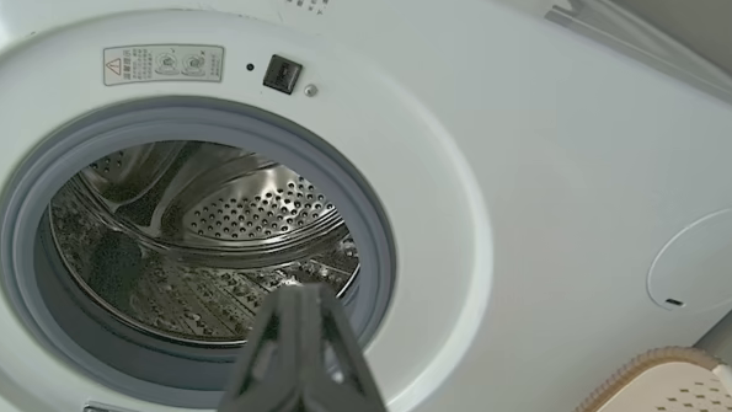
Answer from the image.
Input: In this photo, does the point at (x=11, y=57) lie less than 90 cm from the point the shot was taken from? (Y/N)
Output: Y
Input: Camera distance of the point at (x=364, y=19) (centimeters)?
Output: 39 cm
Input: Depth reading at the point at (x=719, y=251) (centimeters)?
Output: 53 cm
